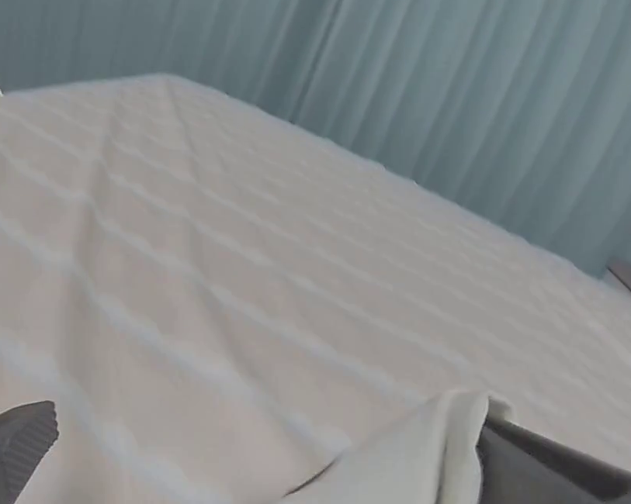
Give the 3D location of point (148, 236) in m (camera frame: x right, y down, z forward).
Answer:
(-0.144, -0.012, 0.328)

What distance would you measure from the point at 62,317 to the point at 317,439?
17.3 centimetres

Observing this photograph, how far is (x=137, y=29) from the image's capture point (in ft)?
3.809

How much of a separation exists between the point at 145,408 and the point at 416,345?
10.21 inches

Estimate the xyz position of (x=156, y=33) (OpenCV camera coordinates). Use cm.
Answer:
(-52.3, -74.1, 116.3)

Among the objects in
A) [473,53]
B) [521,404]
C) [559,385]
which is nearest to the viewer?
[521,404]

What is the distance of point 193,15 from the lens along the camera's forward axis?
3.687ft

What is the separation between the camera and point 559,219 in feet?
4.261

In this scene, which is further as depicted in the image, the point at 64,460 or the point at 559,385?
the point at 559,385

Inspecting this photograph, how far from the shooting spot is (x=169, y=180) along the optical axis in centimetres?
43.2

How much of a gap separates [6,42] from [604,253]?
2.534 m

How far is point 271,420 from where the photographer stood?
23.3 centimetres

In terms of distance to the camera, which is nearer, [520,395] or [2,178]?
[2,178]

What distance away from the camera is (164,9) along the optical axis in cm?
112.4

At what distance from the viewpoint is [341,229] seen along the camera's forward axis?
21.13 inches

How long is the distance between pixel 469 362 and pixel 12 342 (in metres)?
0.388

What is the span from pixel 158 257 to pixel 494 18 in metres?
1.218

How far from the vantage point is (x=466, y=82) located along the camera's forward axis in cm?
114.3

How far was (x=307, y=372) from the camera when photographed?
284 millimetres

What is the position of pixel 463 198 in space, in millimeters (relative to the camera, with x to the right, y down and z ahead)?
(490, -169, 1301)

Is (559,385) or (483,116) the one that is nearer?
(559,385)

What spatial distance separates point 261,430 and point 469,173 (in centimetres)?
121.6

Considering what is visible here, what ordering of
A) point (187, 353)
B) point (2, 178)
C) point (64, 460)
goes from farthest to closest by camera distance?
point (2, 178) → point (187, 353) → point (64, 460)
